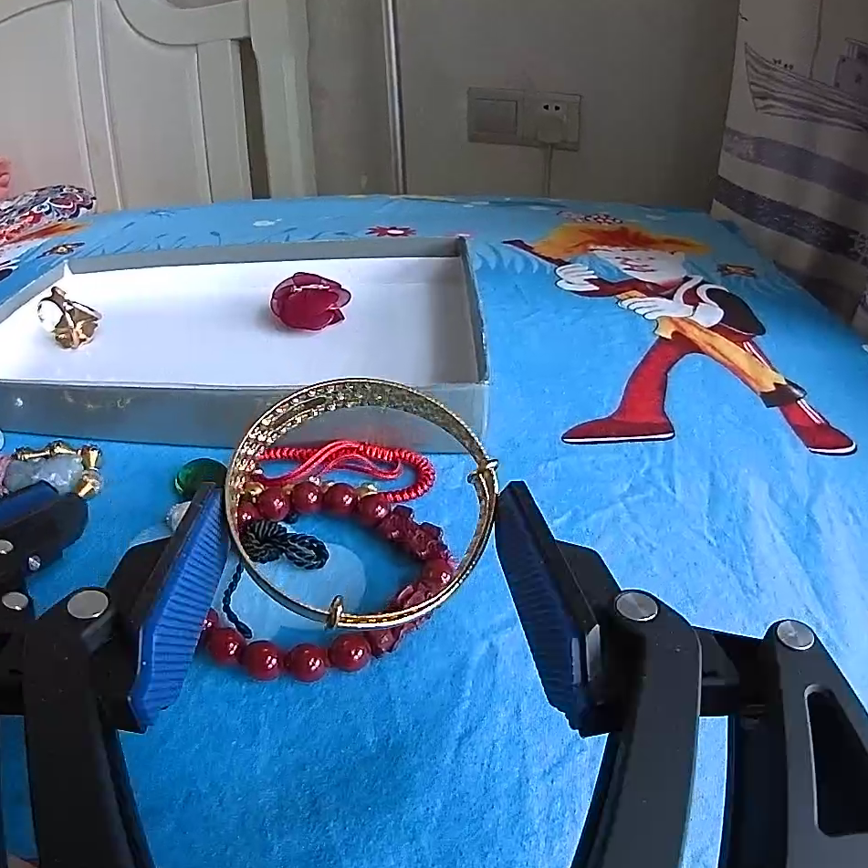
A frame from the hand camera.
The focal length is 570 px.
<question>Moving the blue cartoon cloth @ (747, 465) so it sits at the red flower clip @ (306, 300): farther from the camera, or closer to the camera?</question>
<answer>Farther</answer>
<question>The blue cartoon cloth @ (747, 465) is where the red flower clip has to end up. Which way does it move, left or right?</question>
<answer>Right</answer>
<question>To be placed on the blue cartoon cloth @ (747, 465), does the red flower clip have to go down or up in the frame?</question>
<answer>Down</answer>
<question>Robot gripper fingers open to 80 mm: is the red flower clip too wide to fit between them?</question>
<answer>No</answer>
